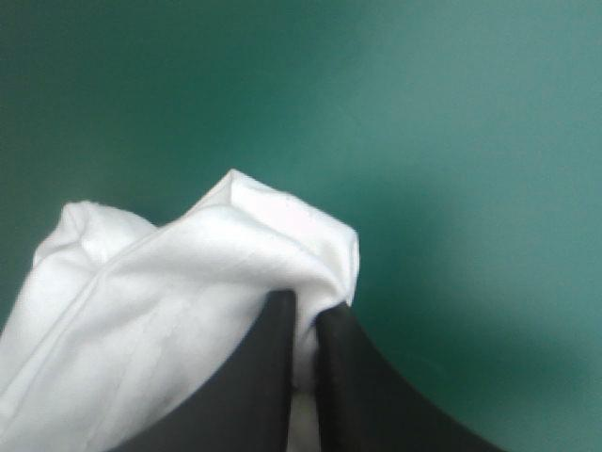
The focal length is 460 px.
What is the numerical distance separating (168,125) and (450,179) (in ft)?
0.267

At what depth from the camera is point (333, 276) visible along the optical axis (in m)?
0.116

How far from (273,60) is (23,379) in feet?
0.352

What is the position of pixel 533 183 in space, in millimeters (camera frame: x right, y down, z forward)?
(60, -5, 120)

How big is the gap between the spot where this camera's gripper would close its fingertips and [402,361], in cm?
2.9

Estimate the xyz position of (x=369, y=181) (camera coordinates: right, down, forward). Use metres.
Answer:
(0.019, -0.006, 0.127)

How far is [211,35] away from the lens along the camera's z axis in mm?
135

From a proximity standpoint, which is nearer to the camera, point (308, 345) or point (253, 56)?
point (308, 345)

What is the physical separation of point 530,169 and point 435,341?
0.051 meters

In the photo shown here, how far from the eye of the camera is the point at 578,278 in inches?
4.66

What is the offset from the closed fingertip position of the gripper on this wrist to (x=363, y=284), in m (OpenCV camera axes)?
(0.016, -0.010, 0.006)

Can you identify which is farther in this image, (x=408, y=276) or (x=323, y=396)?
(x=408, y=276)

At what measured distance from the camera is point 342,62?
0.129 metres

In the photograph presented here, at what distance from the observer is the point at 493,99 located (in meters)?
0.122

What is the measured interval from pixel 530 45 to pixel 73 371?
146mm

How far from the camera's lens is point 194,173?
0.136 meters

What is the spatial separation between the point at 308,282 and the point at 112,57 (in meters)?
0.090

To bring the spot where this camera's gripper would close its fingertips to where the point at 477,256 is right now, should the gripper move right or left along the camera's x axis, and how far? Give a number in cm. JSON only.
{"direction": "right", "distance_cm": 4.5}

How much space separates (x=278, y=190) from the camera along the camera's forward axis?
13.1cm

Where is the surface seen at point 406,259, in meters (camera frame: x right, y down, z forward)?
(0.029, 0.015, 0.126)

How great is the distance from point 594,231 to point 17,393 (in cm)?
15.3

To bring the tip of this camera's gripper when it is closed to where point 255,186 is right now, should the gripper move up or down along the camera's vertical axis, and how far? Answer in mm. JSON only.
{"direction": "up", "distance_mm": 37}

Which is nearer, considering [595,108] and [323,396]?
[323,396]

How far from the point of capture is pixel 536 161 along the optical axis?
4.74 inches

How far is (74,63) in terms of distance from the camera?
142mm
